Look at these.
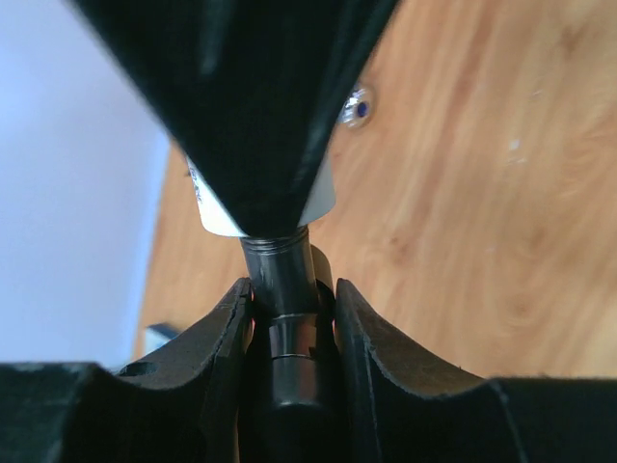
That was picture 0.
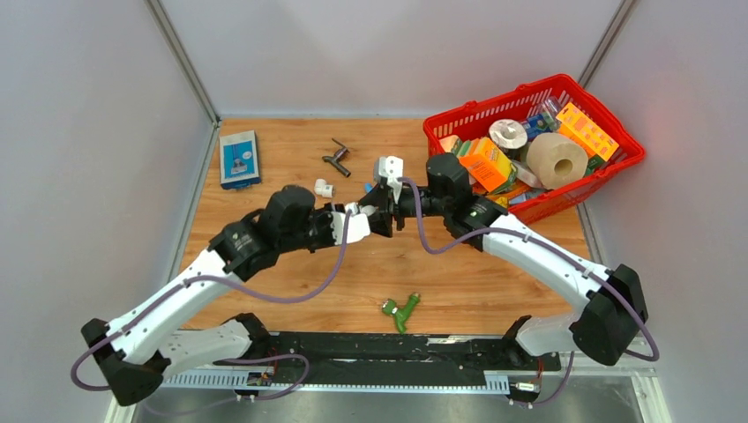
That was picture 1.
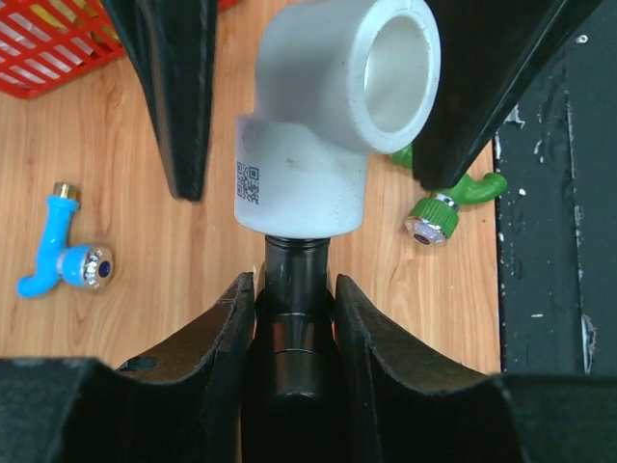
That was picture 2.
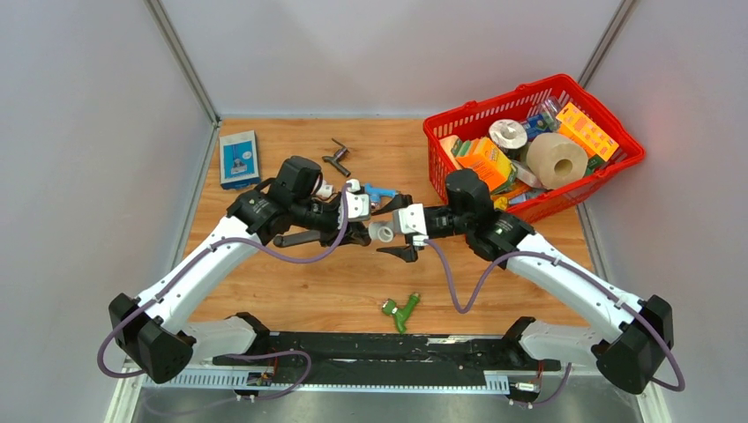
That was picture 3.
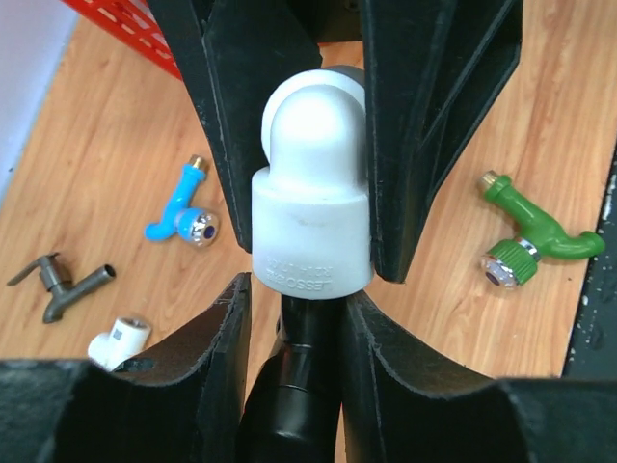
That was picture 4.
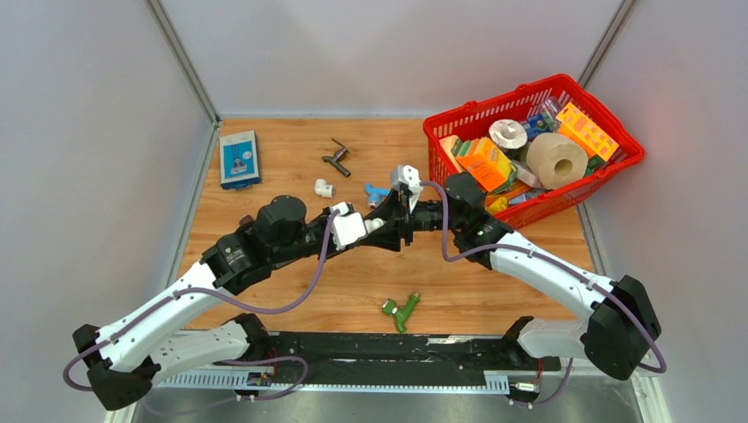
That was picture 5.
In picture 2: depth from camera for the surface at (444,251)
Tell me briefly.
36.5 centimeters or so.
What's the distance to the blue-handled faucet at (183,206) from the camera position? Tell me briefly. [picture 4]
Roughly 45.9 centimeters.
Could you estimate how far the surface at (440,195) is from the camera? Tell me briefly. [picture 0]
35.1 centimeters.
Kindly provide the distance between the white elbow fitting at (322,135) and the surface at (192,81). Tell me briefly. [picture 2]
Close to 3.4 centimeters.
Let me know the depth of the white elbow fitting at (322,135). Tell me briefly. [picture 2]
The depth is 9.6 centimeters.
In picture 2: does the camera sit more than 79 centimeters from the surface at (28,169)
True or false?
False.
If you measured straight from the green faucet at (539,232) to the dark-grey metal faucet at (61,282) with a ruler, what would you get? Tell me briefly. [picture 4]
That's roughly 50.8 centimeters.
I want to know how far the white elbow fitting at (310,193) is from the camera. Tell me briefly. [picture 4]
It's roughly 10.4 centimeters from the lens.
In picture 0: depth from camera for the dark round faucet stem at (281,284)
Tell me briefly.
The depth is 11.6 centimeters.
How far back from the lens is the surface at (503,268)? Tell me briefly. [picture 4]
The depth is 33.0 centimeters.
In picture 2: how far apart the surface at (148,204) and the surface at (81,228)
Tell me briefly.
It's about 7.0 centimeters.
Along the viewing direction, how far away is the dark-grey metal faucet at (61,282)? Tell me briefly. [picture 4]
It's about 48.7 centimeters away.
